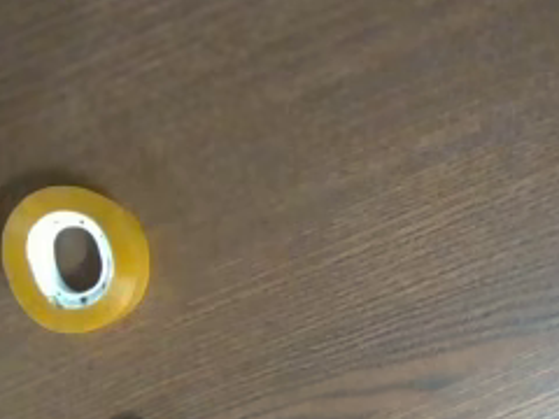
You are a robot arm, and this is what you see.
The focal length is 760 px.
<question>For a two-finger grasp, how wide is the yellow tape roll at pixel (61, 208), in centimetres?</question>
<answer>Approx. 5.5 centimetres</answer>
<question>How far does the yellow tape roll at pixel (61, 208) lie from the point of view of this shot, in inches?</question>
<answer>Approx. 11.4 inches</answer>
